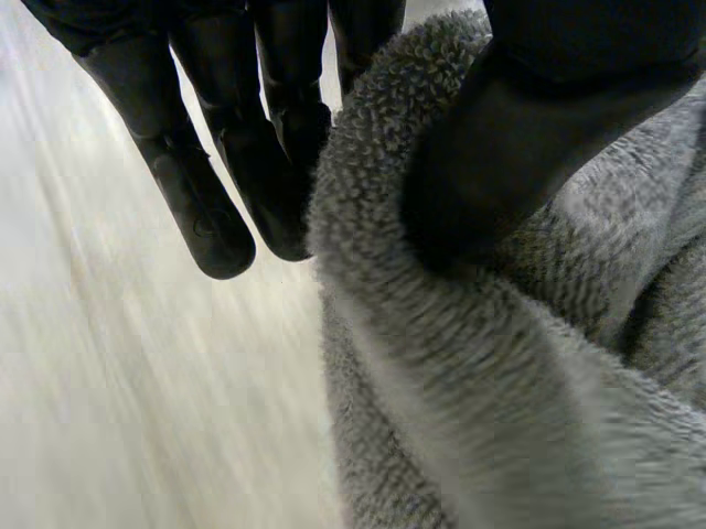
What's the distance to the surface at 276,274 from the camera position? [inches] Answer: Around 27.1in.
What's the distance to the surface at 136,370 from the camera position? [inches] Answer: Around 20.5in.
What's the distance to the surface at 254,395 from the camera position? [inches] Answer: Around 22.9in.
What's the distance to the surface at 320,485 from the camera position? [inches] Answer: Around 22.5in.
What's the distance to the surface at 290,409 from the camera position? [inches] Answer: Around 23.5in.
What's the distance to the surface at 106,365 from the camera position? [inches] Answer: Around 20.0in.
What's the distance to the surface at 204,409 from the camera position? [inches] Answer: The surface at 204,409 sits about 21.3in away.
